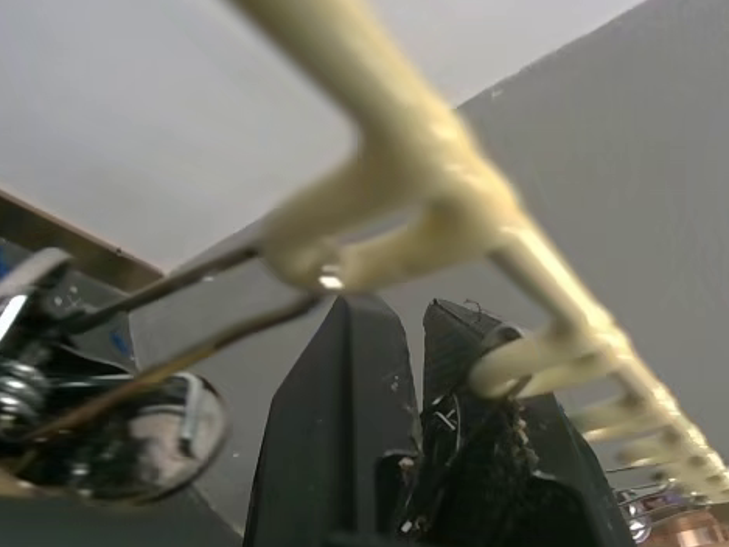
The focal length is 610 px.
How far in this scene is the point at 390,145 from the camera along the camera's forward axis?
0.204 ft

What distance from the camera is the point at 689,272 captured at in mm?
610

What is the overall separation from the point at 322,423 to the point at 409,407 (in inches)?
0.41

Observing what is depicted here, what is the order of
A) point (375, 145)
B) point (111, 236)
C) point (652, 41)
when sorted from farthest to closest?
point (111, 236) > point (652, 41) > point (375, 145)

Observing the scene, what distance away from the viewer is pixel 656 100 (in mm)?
662

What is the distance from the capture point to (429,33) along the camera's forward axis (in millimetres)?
685

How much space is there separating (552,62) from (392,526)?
75.7 centimetres

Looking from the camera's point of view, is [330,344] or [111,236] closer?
[330,344]

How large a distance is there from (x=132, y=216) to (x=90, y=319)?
0.833 meters

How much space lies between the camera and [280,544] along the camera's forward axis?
0.064 metres

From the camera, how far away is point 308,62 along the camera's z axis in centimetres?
5.8

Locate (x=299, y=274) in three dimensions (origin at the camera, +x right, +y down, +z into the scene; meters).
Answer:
(-0.008, 0.000, 0.075)

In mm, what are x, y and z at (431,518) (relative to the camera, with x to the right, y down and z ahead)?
(8, 29, 71)

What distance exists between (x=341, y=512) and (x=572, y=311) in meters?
0.037

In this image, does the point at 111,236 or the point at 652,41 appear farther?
the point at 111,236

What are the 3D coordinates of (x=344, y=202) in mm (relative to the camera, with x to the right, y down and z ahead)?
(-2, -8, 68)

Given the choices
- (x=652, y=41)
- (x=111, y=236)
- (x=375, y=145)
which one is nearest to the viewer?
(x=375, y=145)

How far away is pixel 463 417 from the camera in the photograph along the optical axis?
7.7 cm

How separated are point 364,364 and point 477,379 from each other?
15 mm

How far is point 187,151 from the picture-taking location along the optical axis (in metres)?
0.819

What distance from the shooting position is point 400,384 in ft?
0.247

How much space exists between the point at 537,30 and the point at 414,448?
2.421 feet
